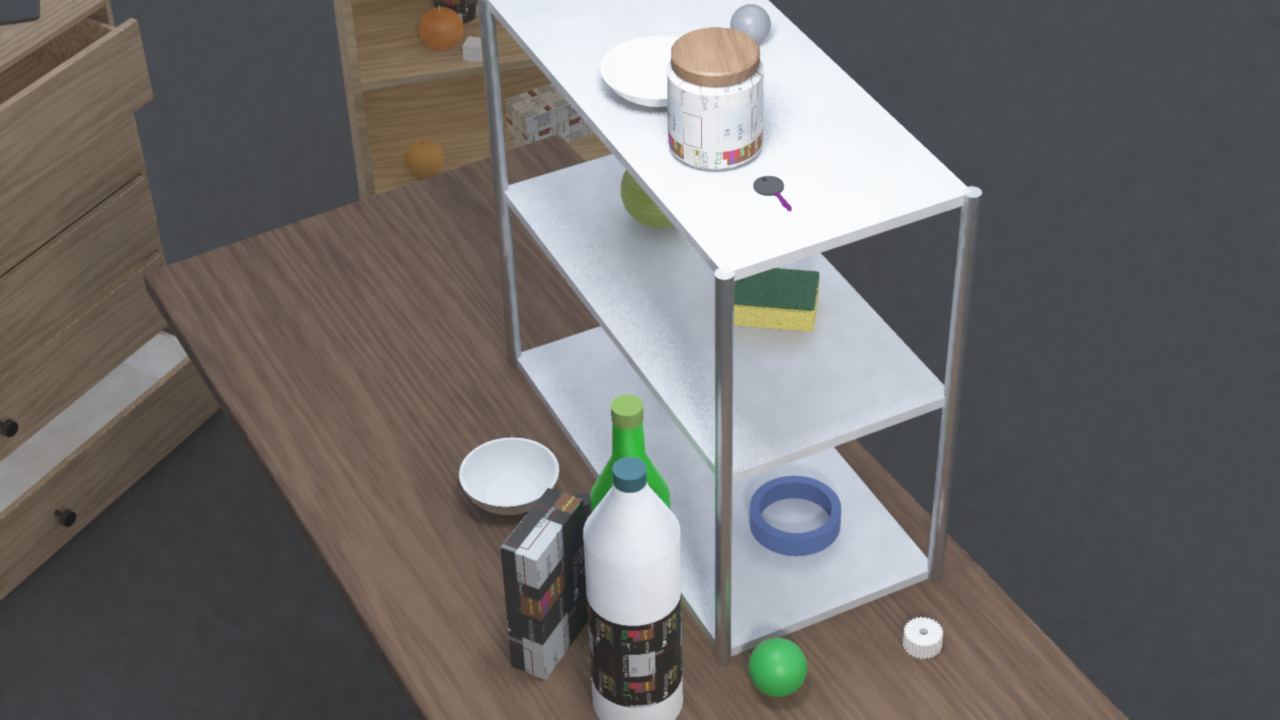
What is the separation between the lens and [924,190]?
1853 mm

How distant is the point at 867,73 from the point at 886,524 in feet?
6.546

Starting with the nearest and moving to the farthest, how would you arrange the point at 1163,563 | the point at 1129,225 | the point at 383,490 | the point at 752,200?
the point at 752,200 → the point at 383,490 → the point at 1163,563 → the point at 1129,225

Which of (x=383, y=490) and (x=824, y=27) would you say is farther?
(x=824, y=27)

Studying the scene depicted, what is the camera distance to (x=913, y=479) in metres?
3.193

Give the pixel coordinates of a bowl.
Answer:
[508, 475]

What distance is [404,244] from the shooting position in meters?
2.618

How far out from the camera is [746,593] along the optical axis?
7.012 ft

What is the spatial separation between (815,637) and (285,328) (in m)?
0.783

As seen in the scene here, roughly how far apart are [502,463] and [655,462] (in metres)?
0.167

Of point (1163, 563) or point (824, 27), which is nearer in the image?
point (1163, 563)

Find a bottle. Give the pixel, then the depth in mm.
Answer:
[634,600], 1893 mm

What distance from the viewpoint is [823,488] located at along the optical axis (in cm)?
221.7

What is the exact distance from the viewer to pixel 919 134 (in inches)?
153.34

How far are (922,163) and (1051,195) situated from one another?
75.62 inches

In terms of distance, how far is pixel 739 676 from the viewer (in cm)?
206.9

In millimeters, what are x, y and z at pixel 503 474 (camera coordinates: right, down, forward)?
(-149, 125, 2288)

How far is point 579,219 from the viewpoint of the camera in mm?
2231

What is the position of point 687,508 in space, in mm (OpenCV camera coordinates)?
(51, 158, 2233)
